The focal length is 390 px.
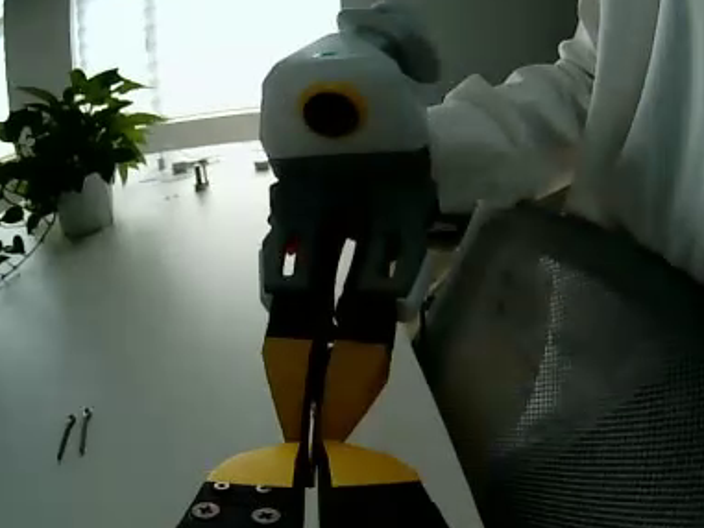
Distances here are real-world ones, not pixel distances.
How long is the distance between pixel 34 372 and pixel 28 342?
7.3 centimetres

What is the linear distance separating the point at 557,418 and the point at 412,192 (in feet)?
0.59

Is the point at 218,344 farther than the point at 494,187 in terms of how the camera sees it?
Yes

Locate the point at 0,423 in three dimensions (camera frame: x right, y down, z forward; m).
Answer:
(-0.327, 0.153, 0.233)

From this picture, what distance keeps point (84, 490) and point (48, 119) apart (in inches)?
29.87

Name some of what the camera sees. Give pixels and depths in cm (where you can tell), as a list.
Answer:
- thin cotter pin [311, 429]
- potted plant [71, 156]: 60.1 cm
- white counter [152, 324]: 40.5 cm
- mesh chair [612, 434]

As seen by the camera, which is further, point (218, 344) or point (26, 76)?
point (26, 76)

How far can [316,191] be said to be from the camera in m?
0.19

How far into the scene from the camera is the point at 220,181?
3.406ft

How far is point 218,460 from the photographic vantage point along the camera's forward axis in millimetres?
247

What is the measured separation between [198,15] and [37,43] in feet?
3.99

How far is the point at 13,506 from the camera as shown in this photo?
0.17 metres

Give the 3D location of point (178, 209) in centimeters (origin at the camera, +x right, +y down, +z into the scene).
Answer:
(-39.3, -12.7, 82.3)

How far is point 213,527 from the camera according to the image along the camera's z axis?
6.1 centimetres

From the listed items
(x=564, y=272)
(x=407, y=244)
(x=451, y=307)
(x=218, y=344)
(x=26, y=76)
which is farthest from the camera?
(x=26, y=76)

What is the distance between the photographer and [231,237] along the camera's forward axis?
0.65 m

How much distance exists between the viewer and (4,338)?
353 millimetres

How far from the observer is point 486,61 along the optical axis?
2.22 m
